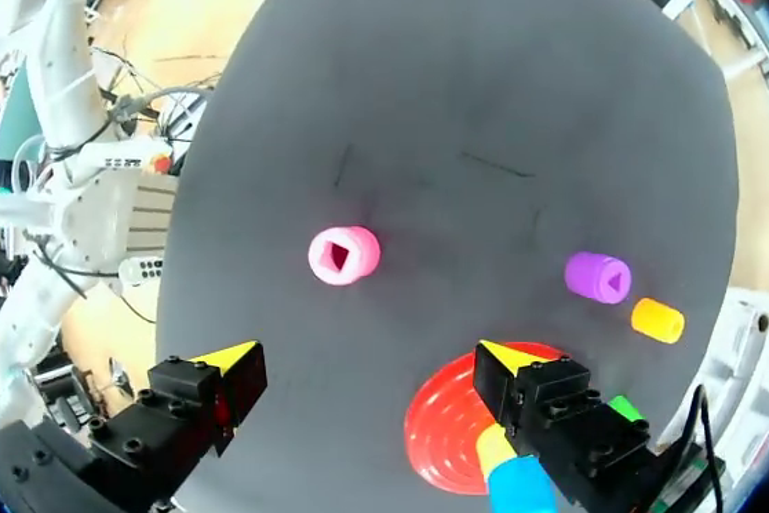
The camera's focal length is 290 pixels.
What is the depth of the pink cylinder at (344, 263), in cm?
18.0
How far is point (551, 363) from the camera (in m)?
0.076
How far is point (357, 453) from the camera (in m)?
0.238
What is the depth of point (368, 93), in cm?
22.0
